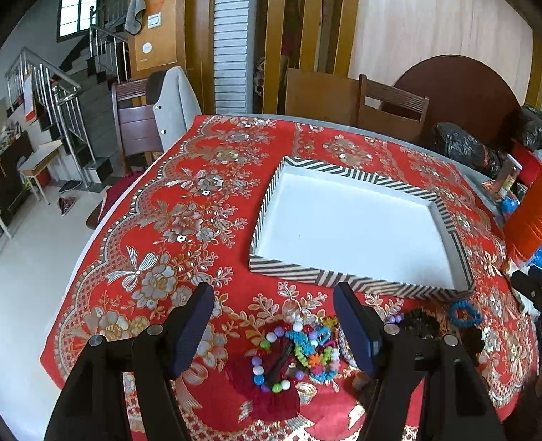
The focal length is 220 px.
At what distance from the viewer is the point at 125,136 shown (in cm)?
89.1

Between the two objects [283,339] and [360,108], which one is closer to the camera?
[283,339]

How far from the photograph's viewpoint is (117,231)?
0.968ft

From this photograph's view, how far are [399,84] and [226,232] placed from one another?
1260 mm

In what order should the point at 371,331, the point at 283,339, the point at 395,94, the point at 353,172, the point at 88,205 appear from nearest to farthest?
the point at 371,331
the point at 283,339
the point at 353,172
the point at 395,94
the point at 88,205

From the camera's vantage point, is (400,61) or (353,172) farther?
(400,61)

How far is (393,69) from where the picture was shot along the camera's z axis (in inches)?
34.16

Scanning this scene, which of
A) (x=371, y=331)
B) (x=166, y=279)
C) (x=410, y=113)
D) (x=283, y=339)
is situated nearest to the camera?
(x=371, y=331)

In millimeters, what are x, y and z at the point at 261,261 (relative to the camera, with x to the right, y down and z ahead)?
(-11, 45, 237)

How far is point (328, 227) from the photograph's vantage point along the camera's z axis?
31.9 centimetres

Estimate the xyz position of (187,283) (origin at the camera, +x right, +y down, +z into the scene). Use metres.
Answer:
(-0.102, 0.075, 0.245)

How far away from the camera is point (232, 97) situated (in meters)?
1.085

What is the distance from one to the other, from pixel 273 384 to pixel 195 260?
179mm

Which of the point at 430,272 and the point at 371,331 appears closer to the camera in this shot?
the point at 371,331

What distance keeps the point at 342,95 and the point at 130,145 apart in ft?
3.577

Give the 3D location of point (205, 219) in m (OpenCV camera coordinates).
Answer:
(-0.099, -0.002, 0.323)

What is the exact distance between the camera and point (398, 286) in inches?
8.53

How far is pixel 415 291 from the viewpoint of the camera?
21.8 centimetres

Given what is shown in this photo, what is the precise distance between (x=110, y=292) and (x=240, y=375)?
7.78 inches

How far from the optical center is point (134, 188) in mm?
376

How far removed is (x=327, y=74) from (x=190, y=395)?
1.189 meters

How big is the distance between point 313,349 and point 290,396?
0.052 m

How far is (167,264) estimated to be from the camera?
0.862 ft
